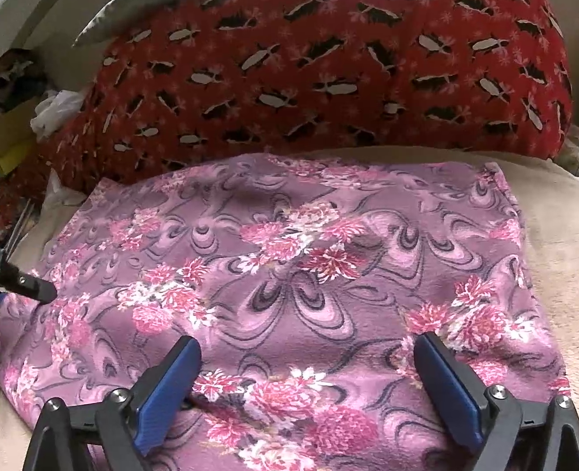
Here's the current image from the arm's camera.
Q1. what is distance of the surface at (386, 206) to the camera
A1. 15.2 centimeters

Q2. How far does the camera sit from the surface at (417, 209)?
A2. 14.7 centimeters

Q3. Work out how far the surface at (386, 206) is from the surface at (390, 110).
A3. 20.9 centimeters

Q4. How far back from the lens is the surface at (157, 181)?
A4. 25.4 centimeters

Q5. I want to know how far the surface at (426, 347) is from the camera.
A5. 8.6 centimeters

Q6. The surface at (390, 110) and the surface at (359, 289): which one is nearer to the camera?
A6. The surface at (359, 289)

